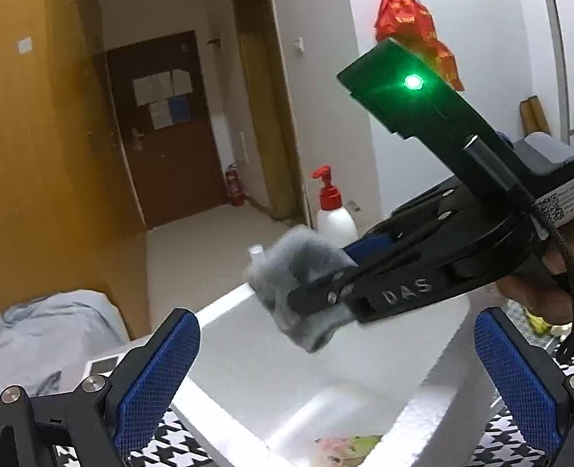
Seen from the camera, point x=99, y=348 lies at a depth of 40.7 inches.
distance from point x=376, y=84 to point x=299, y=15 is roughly 75.2 inches
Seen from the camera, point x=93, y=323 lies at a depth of 42.6 inches.
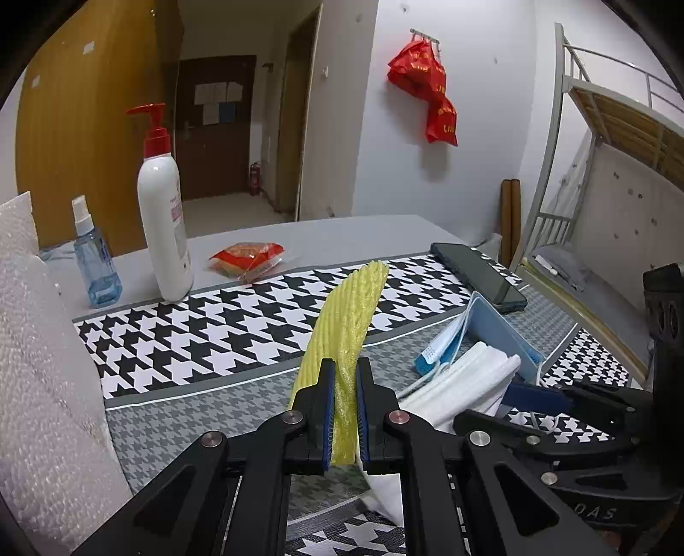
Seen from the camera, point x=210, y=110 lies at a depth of 96.6 inches.
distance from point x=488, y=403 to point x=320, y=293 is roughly 7.5 inches
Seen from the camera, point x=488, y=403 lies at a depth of 5.9 inches.
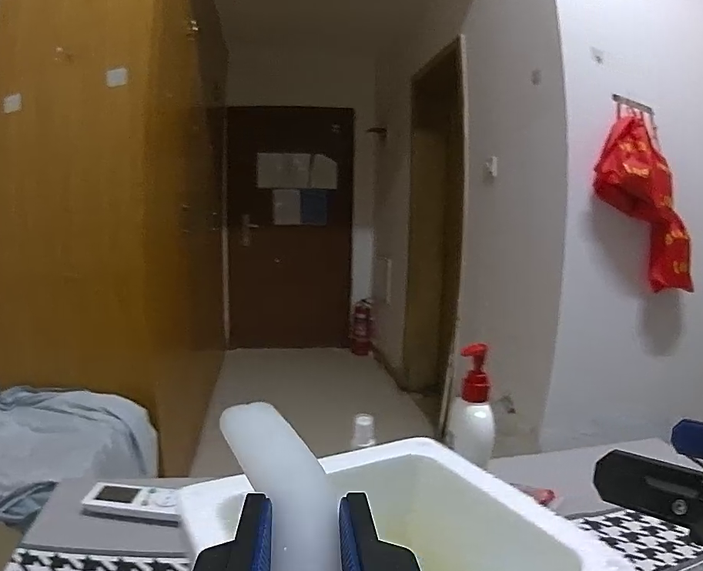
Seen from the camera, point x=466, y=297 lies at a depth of 85.8 inches.
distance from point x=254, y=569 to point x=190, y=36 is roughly 89.4 inches
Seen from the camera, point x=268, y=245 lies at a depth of 153.0 inches.
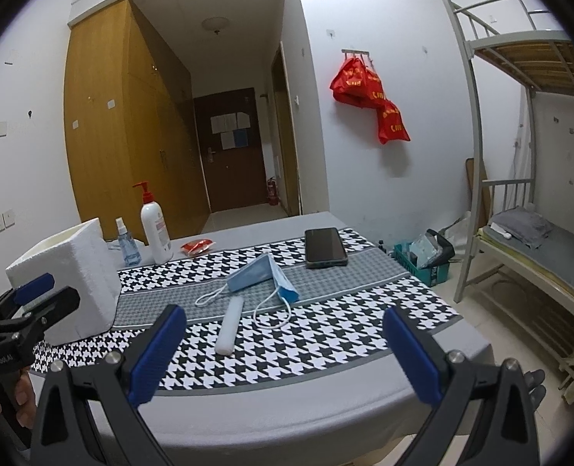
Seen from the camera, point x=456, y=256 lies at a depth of 60.5 inches.
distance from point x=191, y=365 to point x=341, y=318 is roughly 7.8 inches
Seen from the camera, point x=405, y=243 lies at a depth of 64.8 inches.
